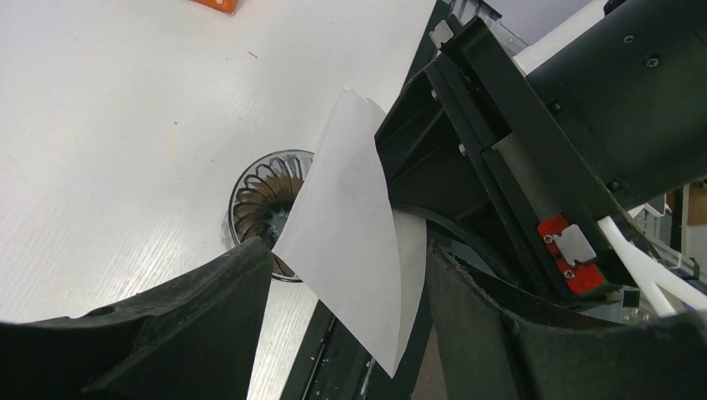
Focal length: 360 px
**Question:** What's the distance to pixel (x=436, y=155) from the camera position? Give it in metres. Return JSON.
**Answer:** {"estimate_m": 0.150}

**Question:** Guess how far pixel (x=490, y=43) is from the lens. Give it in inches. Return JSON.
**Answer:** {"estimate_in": 4.4}

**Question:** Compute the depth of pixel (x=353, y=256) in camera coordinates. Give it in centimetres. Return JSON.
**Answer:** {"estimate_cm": 17.0}

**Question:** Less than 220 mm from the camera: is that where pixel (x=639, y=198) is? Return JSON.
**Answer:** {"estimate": true}

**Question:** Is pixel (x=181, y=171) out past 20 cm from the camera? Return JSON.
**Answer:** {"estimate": true}

